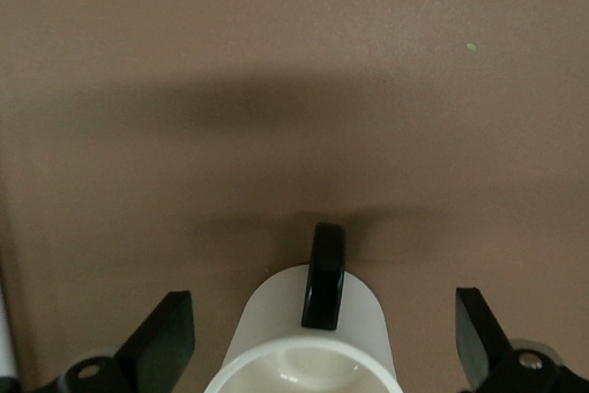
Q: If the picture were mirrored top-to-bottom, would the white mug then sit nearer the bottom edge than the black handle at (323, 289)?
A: no
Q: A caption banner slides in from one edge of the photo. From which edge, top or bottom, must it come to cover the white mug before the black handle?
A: bottom
